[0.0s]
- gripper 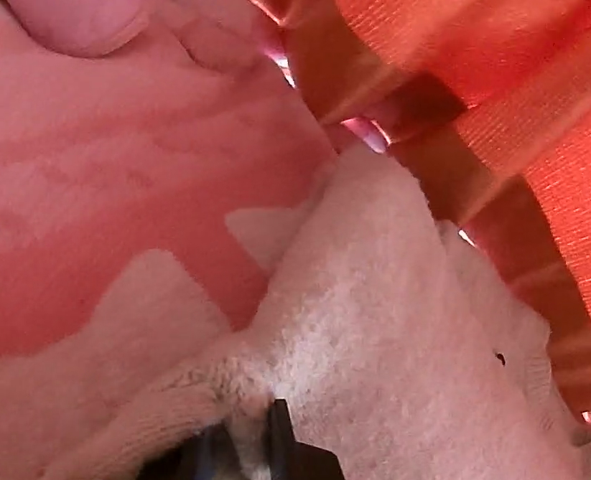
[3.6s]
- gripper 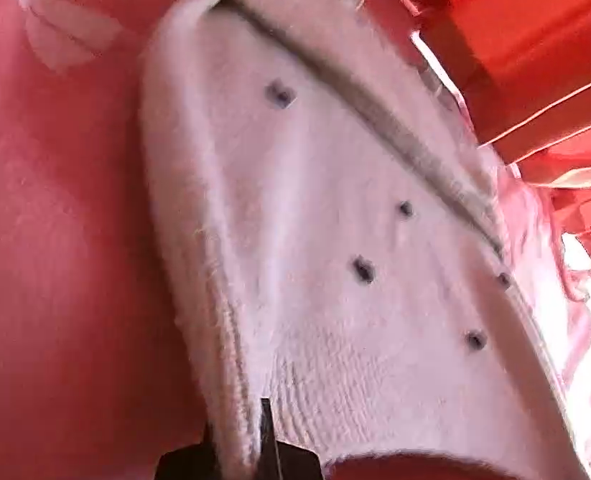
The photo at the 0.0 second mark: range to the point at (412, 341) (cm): 16.9
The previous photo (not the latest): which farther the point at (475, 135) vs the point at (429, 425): point at (475, 135)
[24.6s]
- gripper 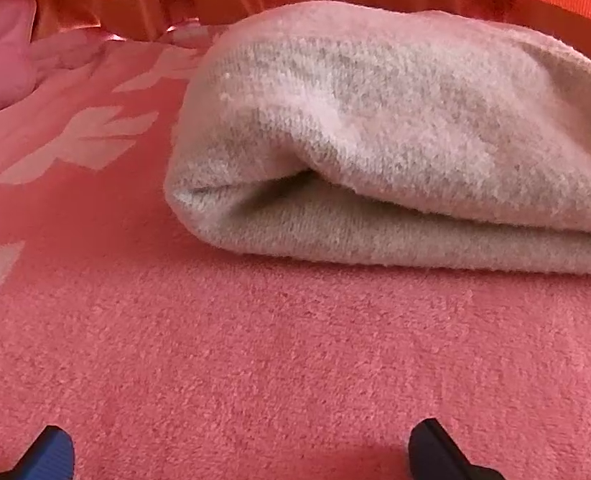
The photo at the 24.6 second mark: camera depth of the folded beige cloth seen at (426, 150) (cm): 14.3
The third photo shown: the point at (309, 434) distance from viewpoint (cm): 12.5
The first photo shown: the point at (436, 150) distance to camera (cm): 26.4
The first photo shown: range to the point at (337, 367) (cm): 13.7
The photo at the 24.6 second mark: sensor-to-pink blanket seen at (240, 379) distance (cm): 14.1
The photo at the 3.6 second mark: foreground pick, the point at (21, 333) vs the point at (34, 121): point at (21, 333)
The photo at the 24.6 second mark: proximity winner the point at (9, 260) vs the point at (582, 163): point at (582, 163)
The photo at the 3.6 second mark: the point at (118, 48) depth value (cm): 23.0
